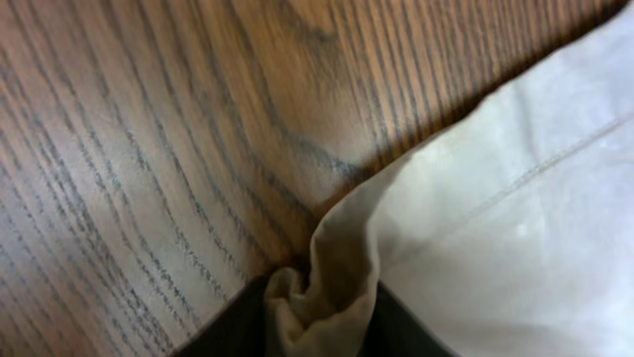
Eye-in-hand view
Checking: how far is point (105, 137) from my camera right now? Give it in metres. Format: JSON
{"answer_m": 0.085}
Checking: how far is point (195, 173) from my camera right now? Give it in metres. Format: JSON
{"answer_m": 0.089}
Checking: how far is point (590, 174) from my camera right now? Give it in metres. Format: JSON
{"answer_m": 0.096}
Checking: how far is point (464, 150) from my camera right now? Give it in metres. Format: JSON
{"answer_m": 0.091}
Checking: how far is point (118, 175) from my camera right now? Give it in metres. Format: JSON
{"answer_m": 0.087}
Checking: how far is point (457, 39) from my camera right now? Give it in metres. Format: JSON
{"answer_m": 0.089}
